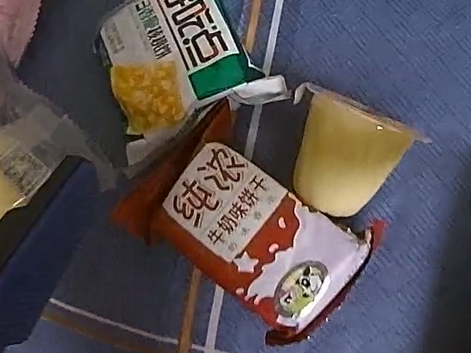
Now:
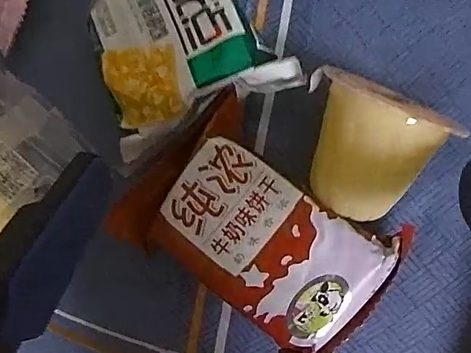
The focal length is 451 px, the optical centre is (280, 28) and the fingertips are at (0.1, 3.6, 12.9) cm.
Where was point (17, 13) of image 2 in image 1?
[27, 29]
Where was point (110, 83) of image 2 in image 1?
[118, 94]
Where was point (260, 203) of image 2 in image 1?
[251, 199]
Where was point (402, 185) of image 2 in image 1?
[373, 186]
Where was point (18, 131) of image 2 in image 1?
[32, 135]
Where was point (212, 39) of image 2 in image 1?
[210, 58]
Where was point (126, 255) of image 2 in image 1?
[129, 246]
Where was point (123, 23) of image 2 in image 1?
[130, 42]
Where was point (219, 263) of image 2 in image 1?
[214, 251]
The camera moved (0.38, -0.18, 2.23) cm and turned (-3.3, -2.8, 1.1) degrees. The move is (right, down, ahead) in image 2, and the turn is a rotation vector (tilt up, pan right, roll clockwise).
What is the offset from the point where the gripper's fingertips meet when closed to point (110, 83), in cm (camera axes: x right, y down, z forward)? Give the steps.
Same point in image 1: (118, 94)
Lens distortion: large, but it mostly cancels out here
Corrected for the turn = (118, 94) rotated by (3.3, 2.8, -1.1) degrees = (144, 70)
Disparity in x = 144 - 110 = 34 px
Pixels from centre = 144 - 280 = -136 px
Depth = (focal length × move right - pixels from centre × move ahead) / disparity = (451 × 0.38 - (-136) × 2.23) / 34 = (171.38 - (-303.28)) / 34 = 474.66 / 34 = 14.0 cm
Right of the camera ≈ -5.5 cm
Down from the camera ≈ 1.8 cm
Offset = (right, down, depth) - fingertips = (-5.5, 1.8, 14.0) - (0.1, 3.6, 12.9) = (-5.6, -1.8, 1.1) cm
Between the fingers? no
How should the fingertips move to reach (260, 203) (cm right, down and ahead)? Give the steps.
Same point in image 1: (251, 199)
Lens distortion: large, but it mostly cancels out here
Corrected for the turn = (251, 199) rotated by (3.3, 2.8, -1.1) degrees = (276, 170)
Disparity in y = 170 - 203 = -33 px
Pixels from centre = 170 - 28 = 142 px
Depth = (focal length × move down - pixels from centre × move ahead) / disparity = (451 × (-0.18) - 142 × 2.23) / (-33) = (-81.18 - 316.66) / (-33) = -397.84 / (-33) = 12.1 cm
Right of the camera ≈ -0.6 cm
Down from the camera ≈ 5.0 cm
Offset = (right, down, depth) - fingertips = (-0.6, 5.0, 12.1) - (0.1, 3.6, 12.9) = (-0.7, 1.4, -0.8) cm
Between the fingers? maybe
